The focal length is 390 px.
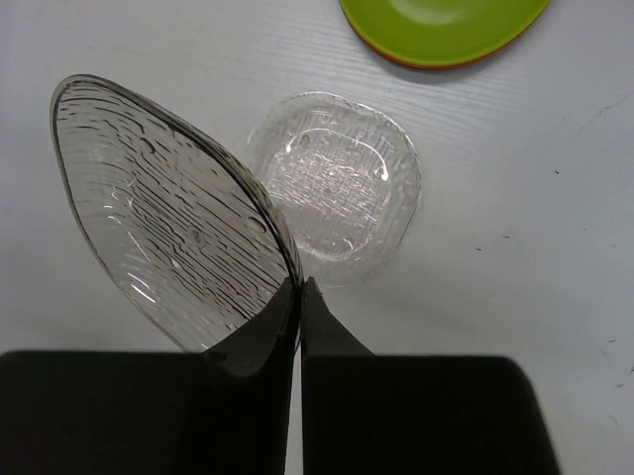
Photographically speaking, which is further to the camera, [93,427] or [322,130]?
[322,130]

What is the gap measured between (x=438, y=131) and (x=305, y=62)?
11.7 centimetres

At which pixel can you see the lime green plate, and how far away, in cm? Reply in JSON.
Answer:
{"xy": [441, 25], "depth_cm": 26.9}

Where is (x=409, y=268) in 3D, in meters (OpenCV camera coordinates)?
(0.075, 0.020, 0.314)

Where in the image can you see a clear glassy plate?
(178, 213)

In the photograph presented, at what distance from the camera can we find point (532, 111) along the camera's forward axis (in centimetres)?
27.4

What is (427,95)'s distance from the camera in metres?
0.288

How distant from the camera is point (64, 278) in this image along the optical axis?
398 millimetres

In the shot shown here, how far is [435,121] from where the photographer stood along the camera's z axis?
290mm

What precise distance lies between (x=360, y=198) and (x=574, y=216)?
157 millimetres

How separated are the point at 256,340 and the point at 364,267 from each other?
0.243 metres

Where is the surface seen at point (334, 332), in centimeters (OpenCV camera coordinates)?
(0.4, 2.1, 9.3)

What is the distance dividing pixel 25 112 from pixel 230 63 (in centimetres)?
22.1

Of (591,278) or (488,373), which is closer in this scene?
(488,373)

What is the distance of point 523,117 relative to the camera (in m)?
0.276

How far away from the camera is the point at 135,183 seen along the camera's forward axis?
0.178 meters

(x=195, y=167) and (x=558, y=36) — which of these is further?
(x=558, y=36)

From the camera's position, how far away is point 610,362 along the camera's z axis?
291mm

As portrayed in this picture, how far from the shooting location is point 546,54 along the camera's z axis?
0.266 m
